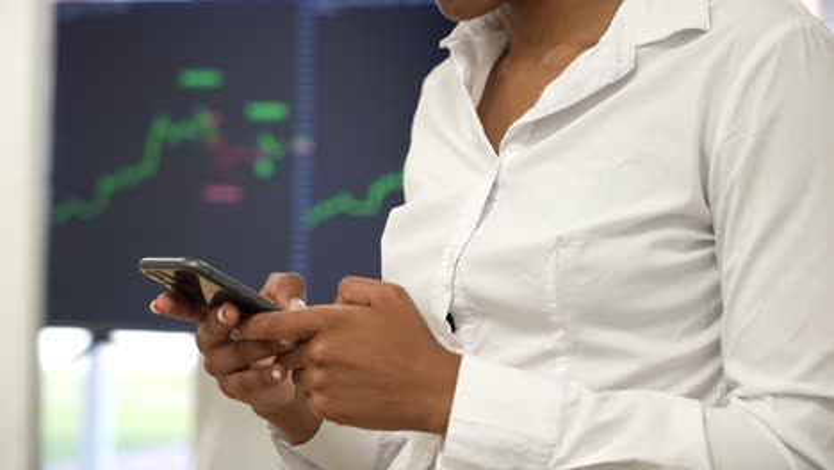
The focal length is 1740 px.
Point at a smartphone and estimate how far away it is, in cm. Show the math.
Location: (204, 283)
Endpoints: (139, 260), (280, 308)
Size in pixels = sqrt((280 - 139)**2 + (308 - 260)**2) = 149 px
Real size ~ 10.8 cm
Distance = focal length * real size / size in pixels = 1740 * 10.8 / 149 = 126.1 cm
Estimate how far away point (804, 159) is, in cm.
119.1
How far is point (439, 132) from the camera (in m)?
1.49
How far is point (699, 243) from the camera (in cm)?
125.5
